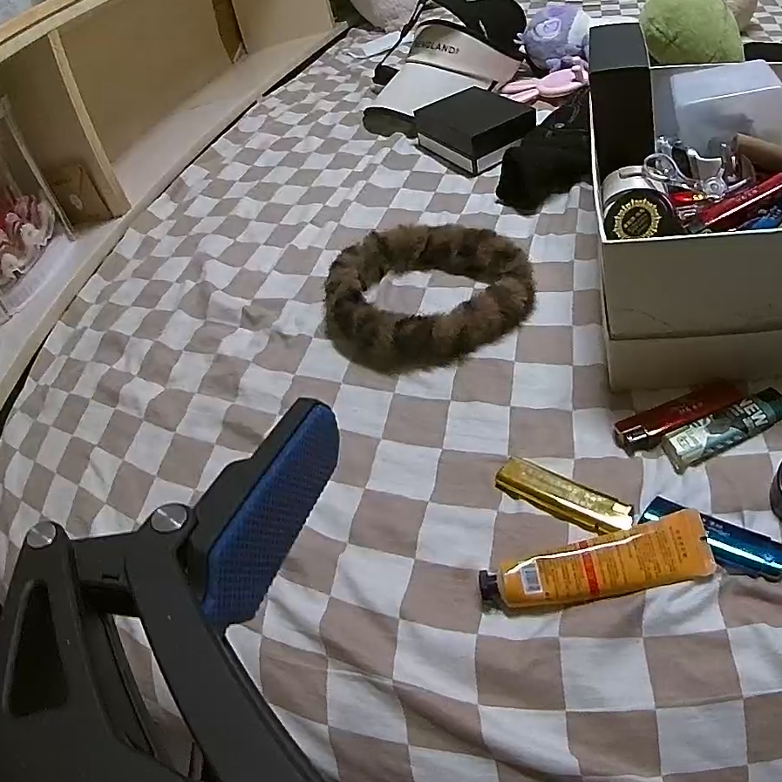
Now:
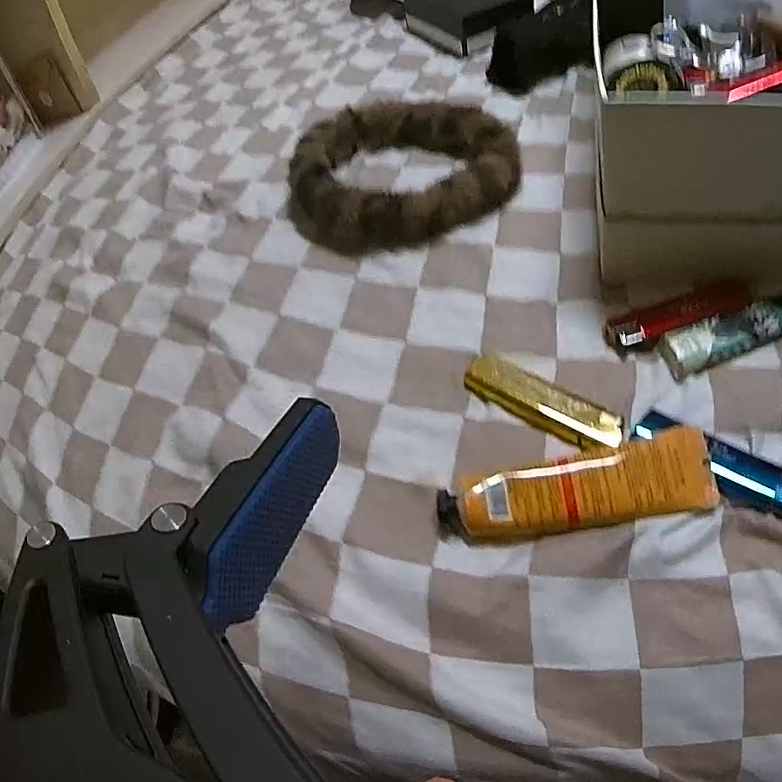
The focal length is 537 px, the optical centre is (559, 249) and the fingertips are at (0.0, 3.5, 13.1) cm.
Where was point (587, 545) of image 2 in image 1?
[607, 611]
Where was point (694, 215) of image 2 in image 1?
[686, 330]
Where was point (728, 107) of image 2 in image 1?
[710, 239]
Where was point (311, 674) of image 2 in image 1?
[374, 726]
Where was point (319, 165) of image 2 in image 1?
[353, 289]
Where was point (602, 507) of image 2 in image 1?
[618, 580]
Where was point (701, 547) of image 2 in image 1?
[702, 608]
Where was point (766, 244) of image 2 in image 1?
[753, 347]
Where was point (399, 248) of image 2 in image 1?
[431, 365]
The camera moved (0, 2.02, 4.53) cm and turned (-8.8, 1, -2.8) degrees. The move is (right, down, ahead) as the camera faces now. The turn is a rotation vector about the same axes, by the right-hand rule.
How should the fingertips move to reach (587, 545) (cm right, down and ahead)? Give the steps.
In image 1: (607, 611)
Lens distortion: too large to triangulate
Estimated depth ≈ 18.6 cm
Right of the camera ≈ 1.1 cm
Down from the camera ≈ 11.5 cm
Offset = (right, down, depth) − fingertips = (1.1, 11.5, 18.6) − (0.0, 3.5, 13.1) = (1.1, 8.0, 5.5) cm
Between the fingers? no
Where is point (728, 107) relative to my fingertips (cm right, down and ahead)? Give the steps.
In image 1: (710, 239)
Lens distortion: too large to triangulate
Estimated depth ≈ 21.7 cm
Right of the camera ≈ 7.3 cm
Down from the camera ≈ -6.1 cm
Offset = (right, down, depth) − fingertips = (7.3, -6.1, 21.7) − (0.0, 3.5, 13.1) = (7.3, -9.6, 8.6) cm
Between the fingers? no
